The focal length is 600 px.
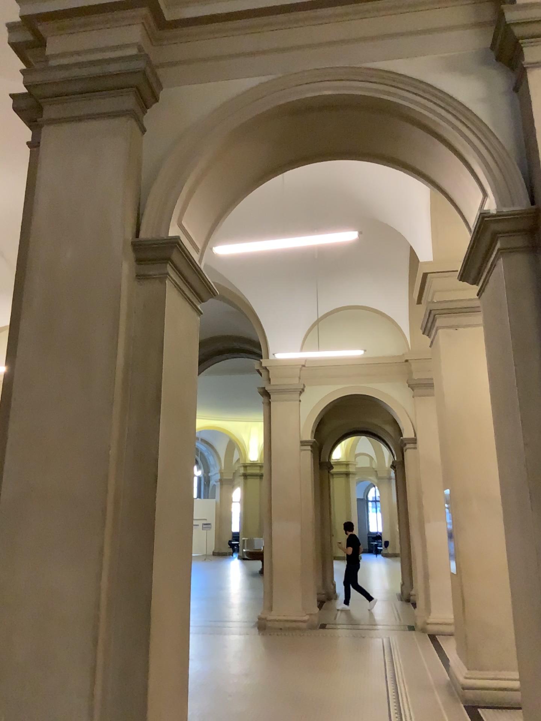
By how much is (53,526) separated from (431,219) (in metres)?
2.98

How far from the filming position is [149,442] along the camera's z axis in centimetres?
301

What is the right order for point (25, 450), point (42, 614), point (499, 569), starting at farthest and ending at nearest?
point (499, 569), point (25, 450), point (42, 614)

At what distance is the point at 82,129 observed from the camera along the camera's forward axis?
133 inches

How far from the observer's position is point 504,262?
3.01 meters

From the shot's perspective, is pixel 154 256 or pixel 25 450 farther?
pixel 154 256

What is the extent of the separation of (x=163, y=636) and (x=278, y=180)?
2.91 m

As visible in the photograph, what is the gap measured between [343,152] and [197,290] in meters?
1.33

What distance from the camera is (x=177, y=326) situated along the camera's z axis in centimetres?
333

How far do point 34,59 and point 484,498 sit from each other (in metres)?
3.64

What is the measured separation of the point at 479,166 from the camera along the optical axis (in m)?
3.12

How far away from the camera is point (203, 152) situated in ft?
11.4

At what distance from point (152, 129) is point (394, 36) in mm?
1498

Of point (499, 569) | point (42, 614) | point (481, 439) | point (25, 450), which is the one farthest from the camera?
point (481, 439)

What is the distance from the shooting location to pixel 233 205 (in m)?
4.03

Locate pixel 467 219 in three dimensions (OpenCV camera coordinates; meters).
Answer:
(1.18, -0.79, 3.58)

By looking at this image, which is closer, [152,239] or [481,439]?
[152,239]

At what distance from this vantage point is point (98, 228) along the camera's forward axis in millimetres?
3193

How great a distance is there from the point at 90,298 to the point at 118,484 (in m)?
0.96

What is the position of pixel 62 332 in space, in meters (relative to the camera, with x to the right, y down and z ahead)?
(-1.06, -0.11, 3.08)

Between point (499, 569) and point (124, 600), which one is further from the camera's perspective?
point (499, 569)

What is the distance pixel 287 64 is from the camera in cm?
351

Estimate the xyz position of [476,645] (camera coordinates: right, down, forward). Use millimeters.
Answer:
(1168, 1650, 3385)
